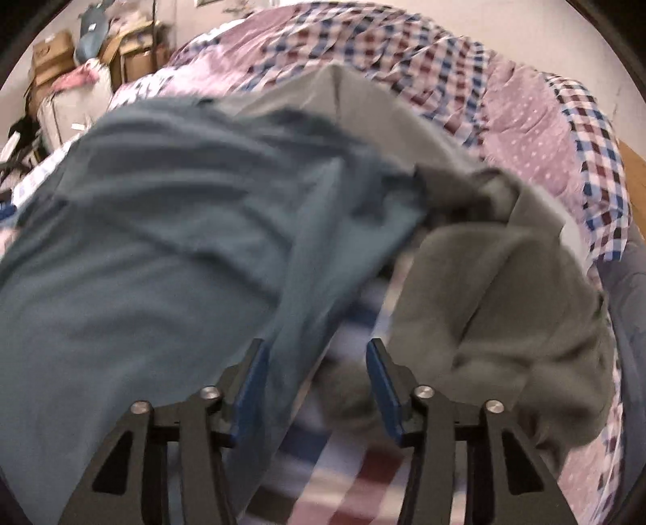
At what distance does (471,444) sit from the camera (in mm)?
62

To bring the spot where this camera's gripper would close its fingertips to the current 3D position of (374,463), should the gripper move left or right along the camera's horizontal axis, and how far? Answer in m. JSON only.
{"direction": "right", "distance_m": 0.033}

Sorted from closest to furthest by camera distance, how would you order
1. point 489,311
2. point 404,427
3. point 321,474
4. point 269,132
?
point 404,427 < point 321,474 < point 489,311 < point 269,132

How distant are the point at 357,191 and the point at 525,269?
158 millimetres

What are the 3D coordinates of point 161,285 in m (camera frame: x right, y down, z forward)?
(-0.116, 0.004, 0.158)

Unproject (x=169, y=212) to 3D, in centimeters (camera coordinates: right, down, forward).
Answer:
(-13.6, -6.2, 19.1)

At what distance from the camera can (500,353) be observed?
123 millimetres

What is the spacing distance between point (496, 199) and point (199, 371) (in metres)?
0.246

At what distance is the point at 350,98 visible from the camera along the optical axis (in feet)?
0.885

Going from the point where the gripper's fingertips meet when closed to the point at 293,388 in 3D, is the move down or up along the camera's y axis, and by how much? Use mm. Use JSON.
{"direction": "down", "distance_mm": 25}

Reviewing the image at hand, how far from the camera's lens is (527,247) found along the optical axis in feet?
0.408

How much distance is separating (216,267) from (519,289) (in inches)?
8.58

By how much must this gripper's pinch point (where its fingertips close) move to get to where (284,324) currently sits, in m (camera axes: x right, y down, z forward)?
(-0.022, -0.010, 0.019)

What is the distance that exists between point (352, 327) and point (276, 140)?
0.716 feet

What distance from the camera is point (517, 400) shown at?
0.095m

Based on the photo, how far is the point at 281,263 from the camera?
174 mm

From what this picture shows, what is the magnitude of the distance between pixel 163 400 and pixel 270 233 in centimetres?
14.1

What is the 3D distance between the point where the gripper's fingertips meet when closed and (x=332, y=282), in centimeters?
5.0

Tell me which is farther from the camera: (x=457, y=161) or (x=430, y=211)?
(x=457, y=161)

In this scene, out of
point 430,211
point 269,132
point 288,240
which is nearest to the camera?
point 288,240

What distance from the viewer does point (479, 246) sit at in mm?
136

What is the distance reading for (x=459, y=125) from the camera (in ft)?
1.095

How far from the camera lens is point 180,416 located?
6.4 cm

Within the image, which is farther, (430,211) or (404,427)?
(430,211)

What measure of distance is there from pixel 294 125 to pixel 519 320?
301 mm

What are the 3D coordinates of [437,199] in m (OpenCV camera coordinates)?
(0.111, -0.075, 0.205)

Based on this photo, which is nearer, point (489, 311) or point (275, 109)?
point (489, 311)
